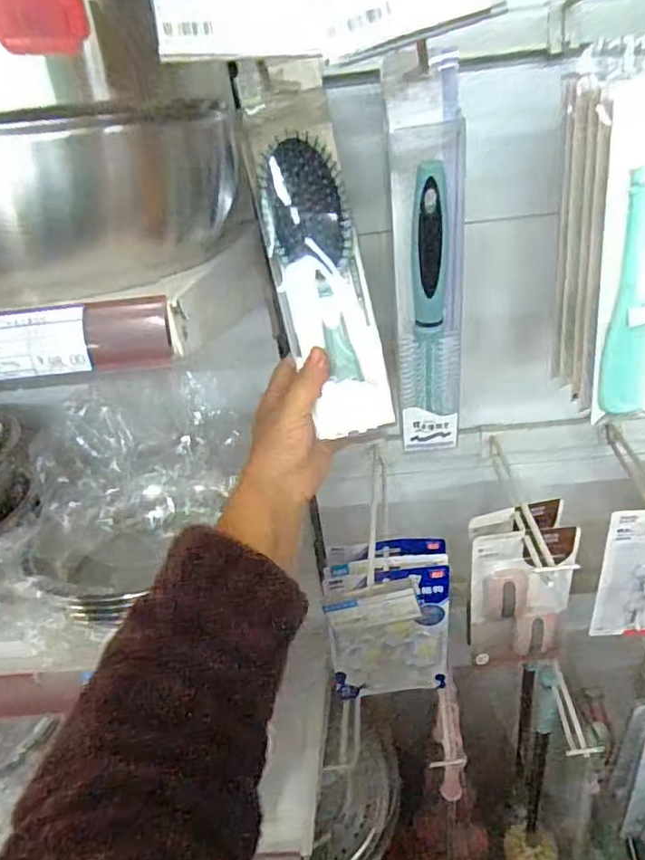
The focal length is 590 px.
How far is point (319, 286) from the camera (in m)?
0.46
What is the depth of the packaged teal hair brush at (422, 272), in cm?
42.2
